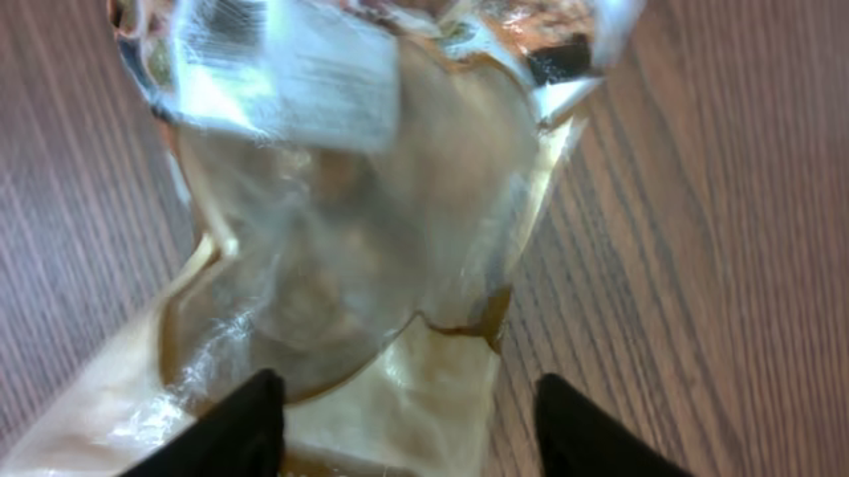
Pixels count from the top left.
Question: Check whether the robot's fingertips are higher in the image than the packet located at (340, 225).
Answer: No.

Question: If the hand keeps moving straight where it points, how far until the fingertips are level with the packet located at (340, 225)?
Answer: Approximately 5.9cm.

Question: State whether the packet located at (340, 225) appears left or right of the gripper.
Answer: Left.

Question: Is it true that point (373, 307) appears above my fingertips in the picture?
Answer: Yes.

